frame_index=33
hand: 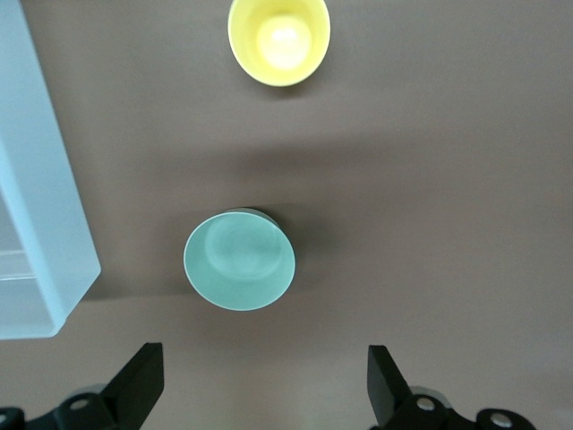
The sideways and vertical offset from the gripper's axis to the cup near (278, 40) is 0 centimetres to the right and 22 centimetres up.
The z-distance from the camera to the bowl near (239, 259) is 43 centimetres.
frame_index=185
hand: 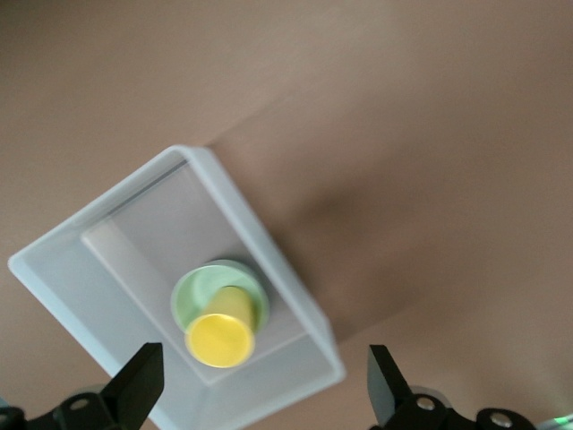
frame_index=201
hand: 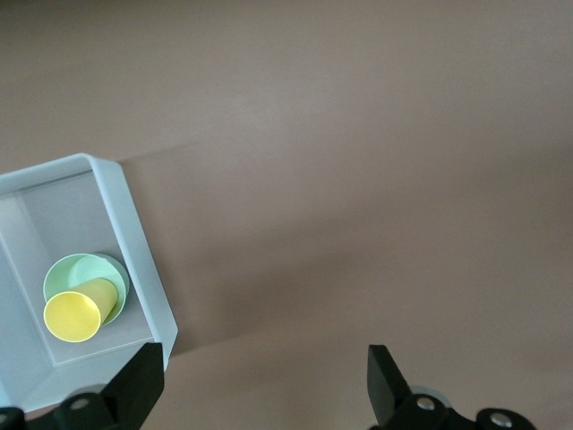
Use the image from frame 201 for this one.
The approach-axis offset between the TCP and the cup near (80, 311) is 32 centimetres.
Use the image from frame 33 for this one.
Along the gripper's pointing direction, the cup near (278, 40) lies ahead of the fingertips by 19 centimetres.
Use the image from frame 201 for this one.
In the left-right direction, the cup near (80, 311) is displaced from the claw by 29 centimetres to the left.
